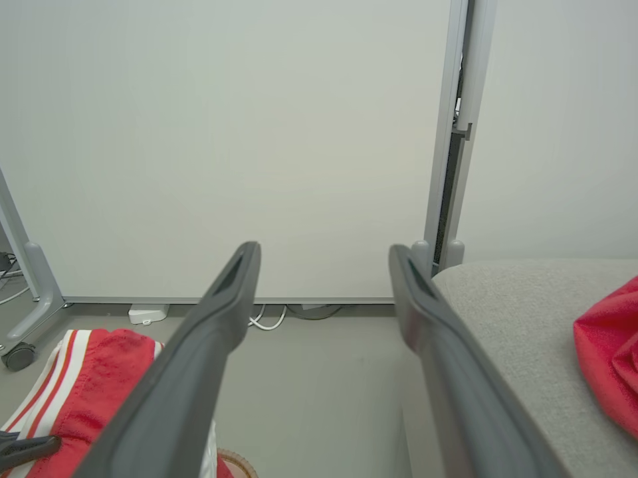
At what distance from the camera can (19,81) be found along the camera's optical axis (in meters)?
0.636

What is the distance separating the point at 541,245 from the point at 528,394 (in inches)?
23.55

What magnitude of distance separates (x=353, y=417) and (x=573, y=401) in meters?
0.462

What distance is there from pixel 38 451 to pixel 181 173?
598 mm

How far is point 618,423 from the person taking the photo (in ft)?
0.714

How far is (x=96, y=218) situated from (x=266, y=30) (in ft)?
1.871

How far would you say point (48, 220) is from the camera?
0.775 m

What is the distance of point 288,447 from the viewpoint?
0.580m

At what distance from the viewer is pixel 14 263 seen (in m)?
1.156

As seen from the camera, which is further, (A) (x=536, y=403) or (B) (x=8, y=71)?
(B) (x=8, y=71)

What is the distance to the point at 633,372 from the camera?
219mm

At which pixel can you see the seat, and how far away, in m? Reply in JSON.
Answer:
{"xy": [522, 299], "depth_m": 0.364}

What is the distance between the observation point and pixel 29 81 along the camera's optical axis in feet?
2.087

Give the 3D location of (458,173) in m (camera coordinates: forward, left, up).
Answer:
(0.675, -0.294, 0.139)

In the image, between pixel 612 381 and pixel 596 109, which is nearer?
pixel 612 381

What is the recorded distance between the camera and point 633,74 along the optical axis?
55.7 centimetres

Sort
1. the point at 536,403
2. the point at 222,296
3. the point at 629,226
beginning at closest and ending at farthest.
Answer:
the point at 222,296
the point at 536,403
the point at 629,226

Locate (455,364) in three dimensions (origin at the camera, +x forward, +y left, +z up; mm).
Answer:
(65, -28, -26)
